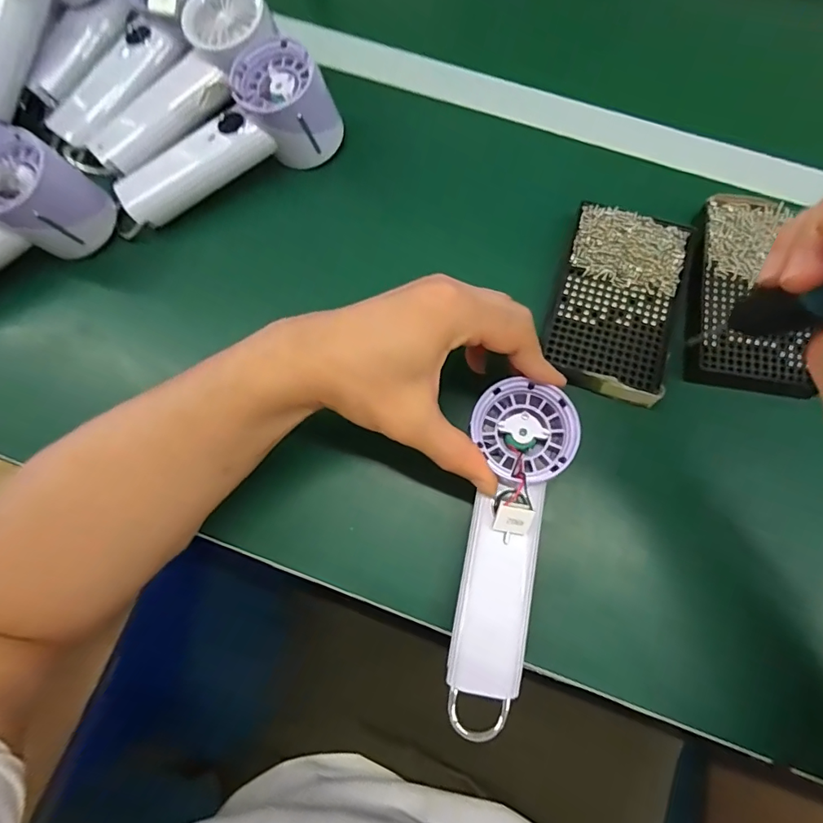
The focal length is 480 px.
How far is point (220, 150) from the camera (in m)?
0.326
